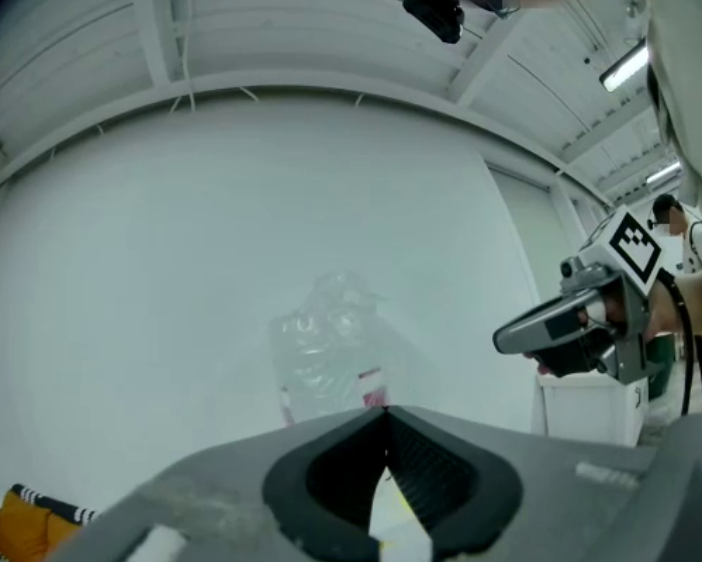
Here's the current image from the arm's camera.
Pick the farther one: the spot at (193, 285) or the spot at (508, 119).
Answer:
The spot at (508, 119), by depth.
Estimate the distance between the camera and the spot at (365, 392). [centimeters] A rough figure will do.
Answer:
Around 40 cm.
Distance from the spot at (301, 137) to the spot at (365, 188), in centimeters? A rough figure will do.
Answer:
Close to 47 cm.
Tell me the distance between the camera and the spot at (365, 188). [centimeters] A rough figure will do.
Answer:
Looks like 101 cm.
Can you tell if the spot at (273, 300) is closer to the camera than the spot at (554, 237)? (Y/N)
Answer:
Y
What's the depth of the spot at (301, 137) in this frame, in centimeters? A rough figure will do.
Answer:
It's about 105 cm away.
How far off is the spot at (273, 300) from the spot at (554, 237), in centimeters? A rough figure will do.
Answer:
Estimated: 241 cm.
